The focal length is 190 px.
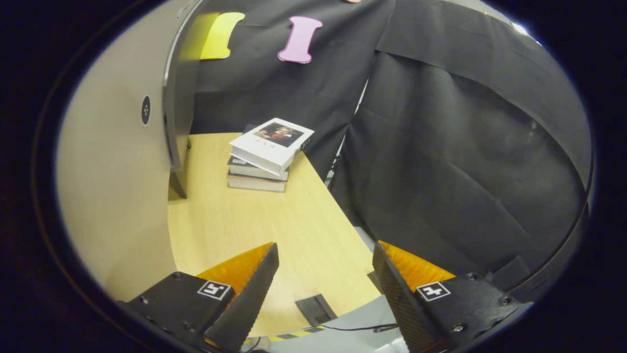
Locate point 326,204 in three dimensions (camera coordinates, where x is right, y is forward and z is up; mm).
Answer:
(36, 509, -86)

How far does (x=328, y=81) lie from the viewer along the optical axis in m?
0.774

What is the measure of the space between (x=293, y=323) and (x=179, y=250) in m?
0.290

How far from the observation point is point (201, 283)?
0.210 feet

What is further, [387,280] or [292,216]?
[292,216]

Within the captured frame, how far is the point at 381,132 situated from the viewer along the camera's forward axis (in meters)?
0.911

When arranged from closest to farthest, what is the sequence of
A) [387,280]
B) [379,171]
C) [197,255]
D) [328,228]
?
1. [387,280]
2. [197,255]
3. [328,228]
4. [379,171]

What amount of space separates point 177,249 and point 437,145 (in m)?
1.018

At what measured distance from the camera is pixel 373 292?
12.15 inches

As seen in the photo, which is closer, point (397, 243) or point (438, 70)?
point (438, 70)

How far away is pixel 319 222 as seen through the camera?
45.3 cm

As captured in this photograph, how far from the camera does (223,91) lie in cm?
58.9

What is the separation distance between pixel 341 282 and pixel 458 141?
0.780 meters

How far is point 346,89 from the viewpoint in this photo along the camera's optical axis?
0.842 metres

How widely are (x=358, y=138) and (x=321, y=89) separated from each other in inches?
15.68

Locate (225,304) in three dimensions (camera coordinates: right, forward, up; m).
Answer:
(-0.040, 0.056, -0.062)

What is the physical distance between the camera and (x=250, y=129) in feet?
1.926

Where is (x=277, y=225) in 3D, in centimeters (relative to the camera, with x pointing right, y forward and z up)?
(-8.6, 42.0, -12.9)

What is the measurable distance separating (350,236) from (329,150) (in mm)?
745

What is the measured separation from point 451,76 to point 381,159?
63.8cm

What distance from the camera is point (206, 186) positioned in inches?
17.72

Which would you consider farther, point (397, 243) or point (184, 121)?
point (397, 243)

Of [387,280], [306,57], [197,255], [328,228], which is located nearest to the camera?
[387,280]
